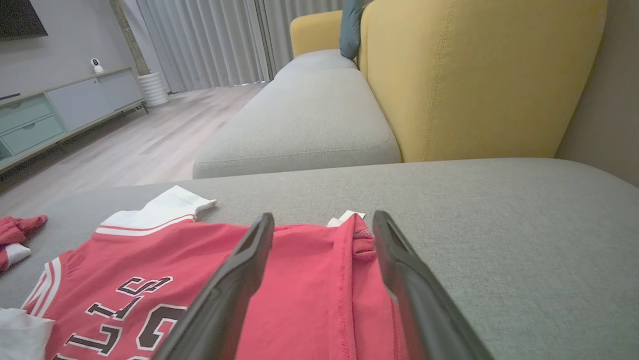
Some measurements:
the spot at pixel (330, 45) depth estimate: 2.47m
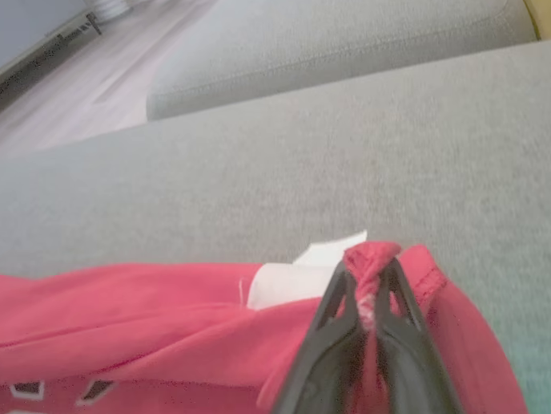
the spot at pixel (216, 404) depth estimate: 0.14m
